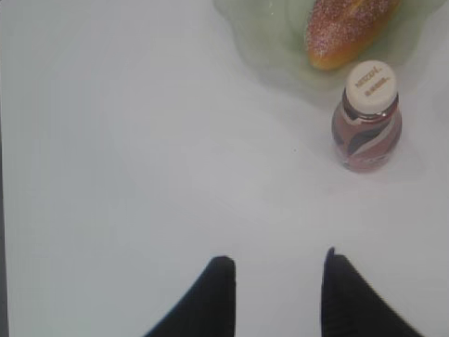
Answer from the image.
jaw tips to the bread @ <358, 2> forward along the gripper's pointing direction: 13.1 in
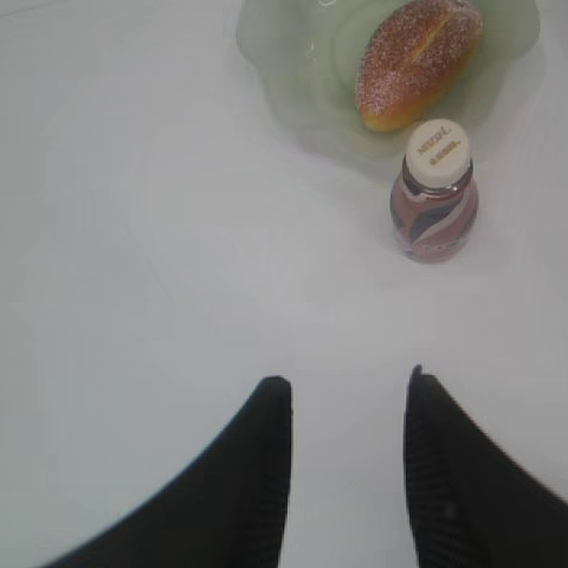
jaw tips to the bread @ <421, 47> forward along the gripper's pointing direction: 13.1 in
